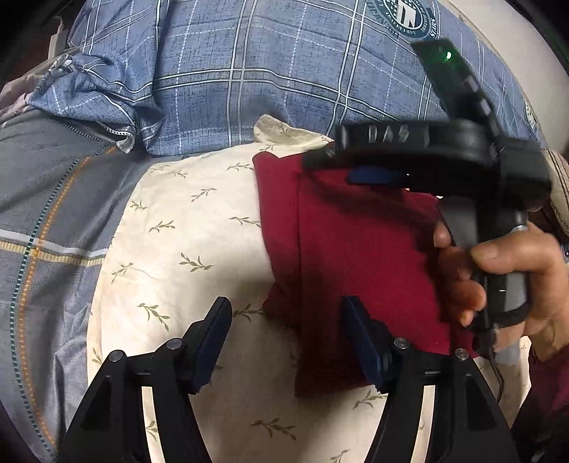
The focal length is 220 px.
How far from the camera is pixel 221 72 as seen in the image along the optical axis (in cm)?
20.9

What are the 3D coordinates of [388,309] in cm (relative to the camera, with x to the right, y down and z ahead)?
(6.3, 4.1, 12.3)

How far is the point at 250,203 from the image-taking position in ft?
0.623

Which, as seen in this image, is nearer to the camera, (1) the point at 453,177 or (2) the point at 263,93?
(1) the point at 453,177

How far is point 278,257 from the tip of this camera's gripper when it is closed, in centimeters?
3.4

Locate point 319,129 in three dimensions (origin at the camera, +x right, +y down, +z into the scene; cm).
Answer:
(4.6, -15.9, 27.8)

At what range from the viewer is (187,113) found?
0.235m

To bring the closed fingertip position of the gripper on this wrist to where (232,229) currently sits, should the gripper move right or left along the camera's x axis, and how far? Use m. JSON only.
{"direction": "left", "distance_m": 0.043}

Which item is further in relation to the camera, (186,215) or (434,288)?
(186,215)

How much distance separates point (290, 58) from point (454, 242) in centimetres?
27.9

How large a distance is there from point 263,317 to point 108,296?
0.120 metres

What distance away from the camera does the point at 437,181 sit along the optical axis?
0.311 ft

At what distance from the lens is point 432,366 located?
60 mm

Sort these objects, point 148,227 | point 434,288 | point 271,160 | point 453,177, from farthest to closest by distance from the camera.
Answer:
1. point 271,160
2. point 148,227
3. point 434,288
4. point 453,177

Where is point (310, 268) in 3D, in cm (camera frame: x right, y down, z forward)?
(1.5, 1.6, 14.1)

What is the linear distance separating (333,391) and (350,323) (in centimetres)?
5.1

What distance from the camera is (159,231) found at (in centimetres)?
16.1

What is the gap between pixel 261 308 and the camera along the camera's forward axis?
0.138m

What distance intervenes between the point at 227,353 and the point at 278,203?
0.118 m

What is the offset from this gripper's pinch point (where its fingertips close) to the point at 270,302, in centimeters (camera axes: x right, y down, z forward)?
(-1.0, 0.4, 1.0)

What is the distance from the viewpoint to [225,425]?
0.089 meters

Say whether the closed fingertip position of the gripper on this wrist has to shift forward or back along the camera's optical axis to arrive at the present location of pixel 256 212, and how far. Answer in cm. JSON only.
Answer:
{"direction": "forward", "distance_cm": 5.4}

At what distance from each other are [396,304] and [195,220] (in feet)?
0.533

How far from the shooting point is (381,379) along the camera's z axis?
0.062 metres

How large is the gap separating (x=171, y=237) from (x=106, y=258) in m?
0.069

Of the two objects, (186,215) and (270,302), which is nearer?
(270,302)

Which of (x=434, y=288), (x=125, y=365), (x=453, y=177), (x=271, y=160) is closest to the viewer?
(x=125, y=365)
